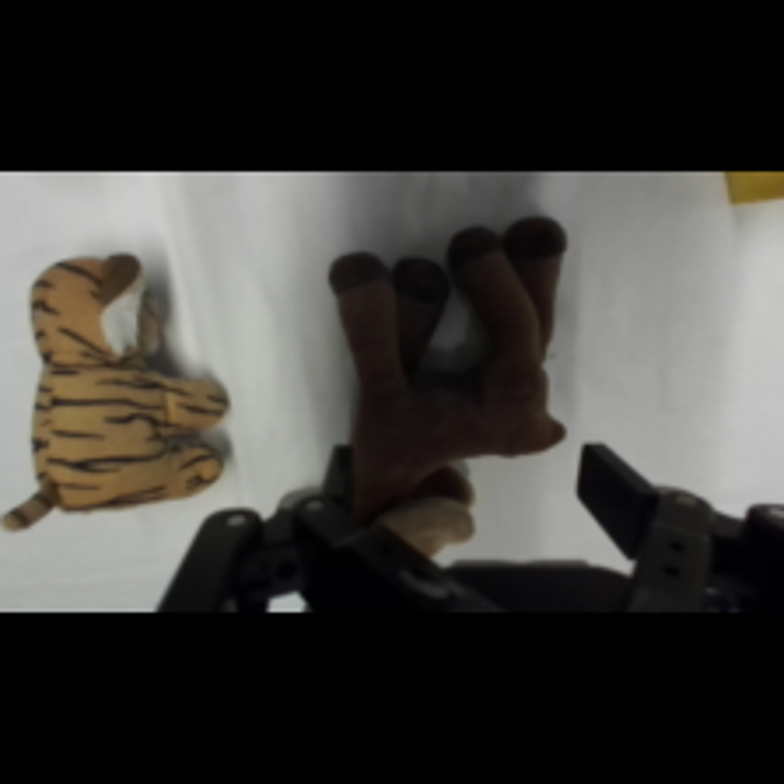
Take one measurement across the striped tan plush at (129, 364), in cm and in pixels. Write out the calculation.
Physical span ≈ 12.2 cm
Edge pixels: (112, 507), (142, 267)
Span in the image = √((142 - 112)² + (507 - 267)²) = 242 px
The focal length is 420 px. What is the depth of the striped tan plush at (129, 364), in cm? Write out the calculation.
Depth = focal length · physical span / span in the image = 420 · 12.2 / 242 = 21.2 cm
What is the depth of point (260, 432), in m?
0.271
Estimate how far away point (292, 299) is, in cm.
24.5
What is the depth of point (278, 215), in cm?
23.2
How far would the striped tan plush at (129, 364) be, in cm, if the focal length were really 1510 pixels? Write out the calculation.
Depth = focal length · physical span / span in the image = 1510 · 12.2 / 242 = 76.1 cm
